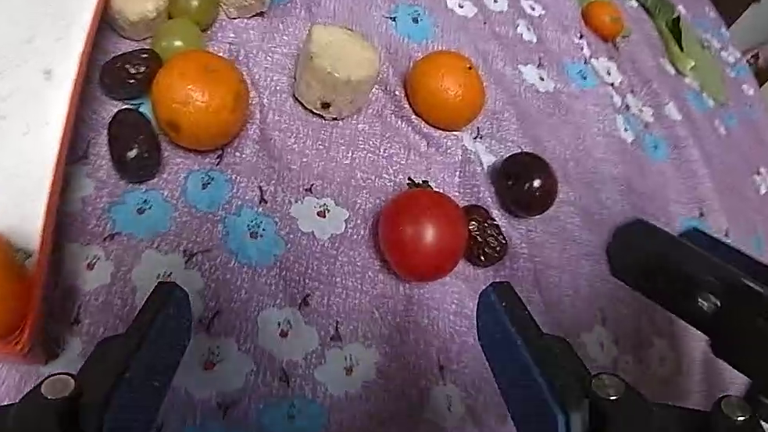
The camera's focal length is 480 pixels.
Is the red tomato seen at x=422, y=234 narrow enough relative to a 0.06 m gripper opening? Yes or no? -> Yes.
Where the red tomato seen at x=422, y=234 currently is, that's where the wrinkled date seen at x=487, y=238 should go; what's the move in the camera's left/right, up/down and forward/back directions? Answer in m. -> 0.029 m to the left, 0.005 m up, 0.019 m back.
